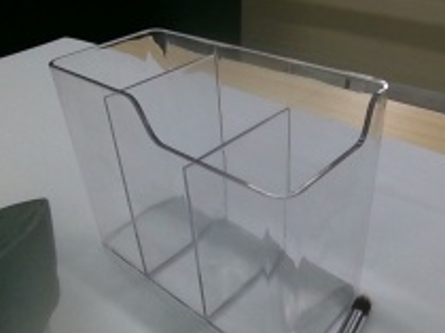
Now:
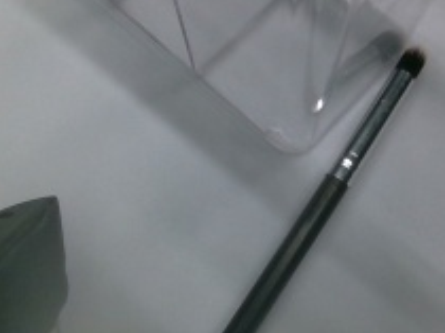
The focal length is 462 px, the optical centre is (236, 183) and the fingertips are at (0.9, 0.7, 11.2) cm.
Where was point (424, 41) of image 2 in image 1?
[367, 292]
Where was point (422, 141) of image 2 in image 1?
out of view
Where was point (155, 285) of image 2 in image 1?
out of view
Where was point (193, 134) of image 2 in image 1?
out of view
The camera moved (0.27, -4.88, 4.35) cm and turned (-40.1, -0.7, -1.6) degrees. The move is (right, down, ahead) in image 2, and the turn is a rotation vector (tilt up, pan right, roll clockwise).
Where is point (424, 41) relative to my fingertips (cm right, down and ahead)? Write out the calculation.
Match in image 1: (367, 292)
Lens distortion: small
Corrected for the turn = (367, 292) rotated by (40.1, 0.7, 1.6) degrees = (387, -46)
Shift in y = -46 - 41 = -87 px
Pixels from centre = -46 - 183 = -229 px
Depth = (focal length * move down - pixels from centre * move ahead) / shift = (462 * (-4.88) - (-229) * 4.35) / (-87) = (-2254.56 - (-996.15)) / (-87) = -1258.41 / (-87) = 14.5 cm
Right of the camera = (x - centre x) * depth / focal length = (424 - 236) * 14.5 / 462 = 5.9 cm
Down from the camera = (y - centre y) * depth / focal length = (41 - 183) * 14.5 / 462 = -4.5 cm
From the fingertips = (right, down, depth) - fingertips = (5.9, -4.5, 14.5) - (0.9, 0.7, 11.2) = (5.0, -5.2, 3.3) cm
Between the fingers? no
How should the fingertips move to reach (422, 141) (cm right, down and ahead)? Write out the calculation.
Match in image 1: out of view, so can't triangulate
Depth ~ 13.9 cm
Right of the camera = (x - centre x) * depth / focal length = (422 - 236) * 13.9 / 462 = 5.6 cm
Down from the camera = (y - centre y) * depth / focal length = (141 - 183) * 13.9 / 462 = -1.3 cm
From the fingertips = (right, down, depth) - fingertips = (5.6, -1.3, 13.9) - (0.9, 0.7, 11.2) = (4.7, -2.0, 2.7) cm
Between the fingers? no
